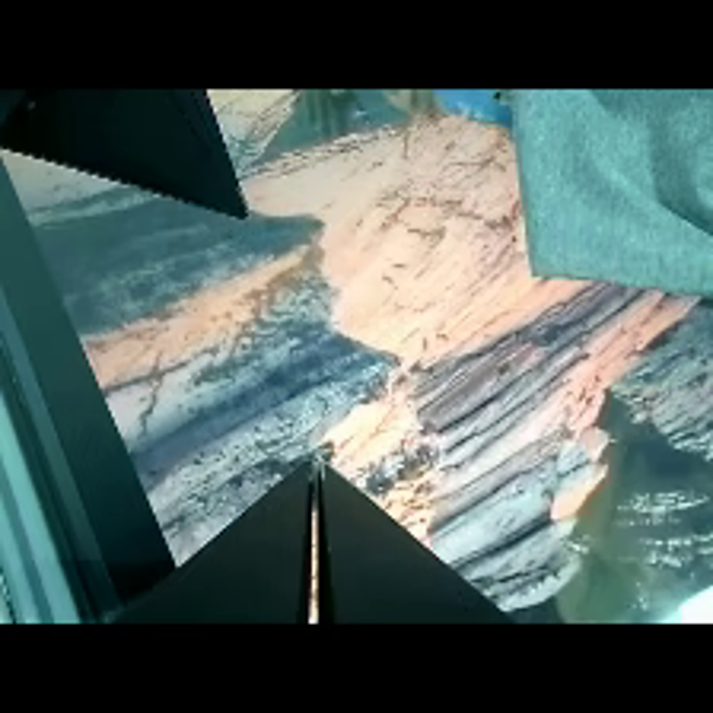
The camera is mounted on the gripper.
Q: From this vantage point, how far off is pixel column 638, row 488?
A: 44.9 cm
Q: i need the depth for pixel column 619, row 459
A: 46.0 cm
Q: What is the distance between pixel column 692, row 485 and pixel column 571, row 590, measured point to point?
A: 10.2 cm
